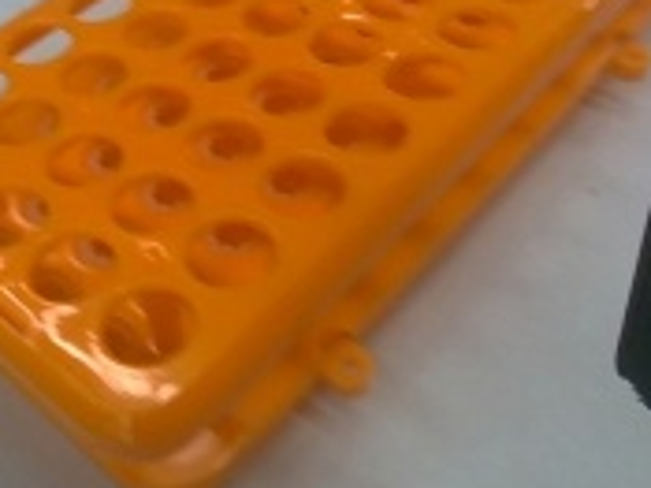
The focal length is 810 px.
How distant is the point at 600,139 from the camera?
10.03 inches

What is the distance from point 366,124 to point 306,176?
0.021 m

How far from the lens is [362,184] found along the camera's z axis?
0.172 m

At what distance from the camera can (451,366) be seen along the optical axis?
0.671 ft

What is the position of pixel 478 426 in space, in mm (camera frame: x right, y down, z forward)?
(33, 41, 195)

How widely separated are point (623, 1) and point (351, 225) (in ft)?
0.374

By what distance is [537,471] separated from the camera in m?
0.189

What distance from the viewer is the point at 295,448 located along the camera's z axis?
189 mm

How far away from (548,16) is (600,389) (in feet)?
0.293

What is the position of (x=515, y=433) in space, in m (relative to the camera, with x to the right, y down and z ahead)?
(0.041, 0.042, 0.194)

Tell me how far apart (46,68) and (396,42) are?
0.088 m

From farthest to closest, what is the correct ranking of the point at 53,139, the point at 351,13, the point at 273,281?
the point at 351,13
the point at 53,139
the point at 273,281

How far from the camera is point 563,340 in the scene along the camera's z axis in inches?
8.28

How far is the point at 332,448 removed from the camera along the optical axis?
0.189 meters

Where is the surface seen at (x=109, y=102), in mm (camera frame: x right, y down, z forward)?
(-52, -34, 190)

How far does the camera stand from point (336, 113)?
18.7 cm

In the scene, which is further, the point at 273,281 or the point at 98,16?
the point at 98,16

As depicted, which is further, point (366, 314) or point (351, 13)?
point (351, 13)

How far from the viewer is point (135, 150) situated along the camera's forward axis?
17.9cm

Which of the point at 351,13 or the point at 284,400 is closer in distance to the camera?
the point at 284,400

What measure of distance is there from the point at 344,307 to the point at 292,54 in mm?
64

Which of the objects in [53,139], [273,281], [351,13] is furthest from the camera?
[351,13]
